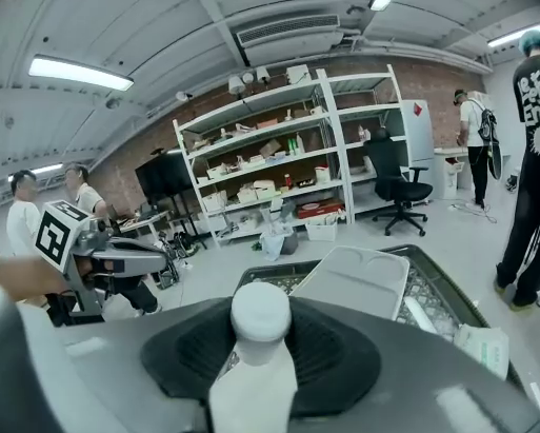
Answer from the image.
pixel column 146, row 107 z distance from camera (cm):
217
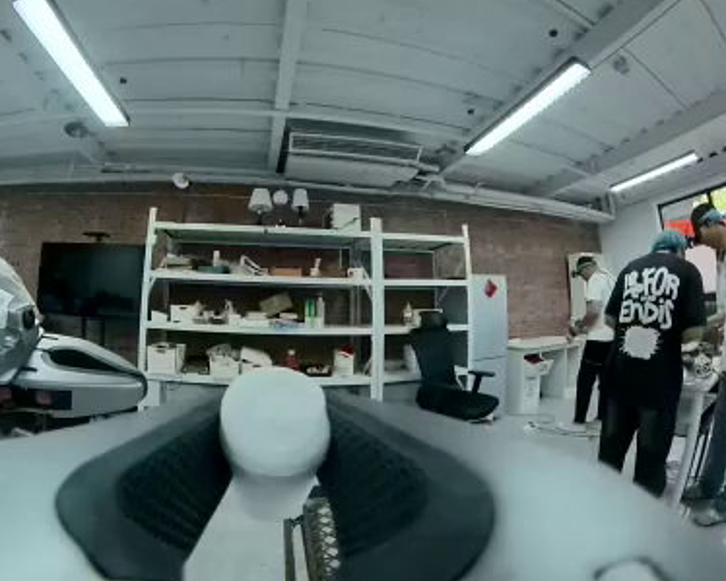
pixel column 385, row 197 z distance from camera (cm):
332
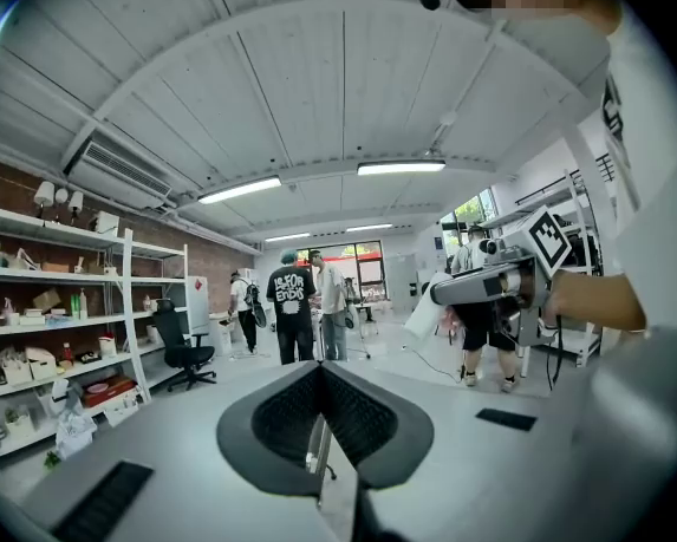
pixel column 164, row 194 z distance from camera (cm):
164
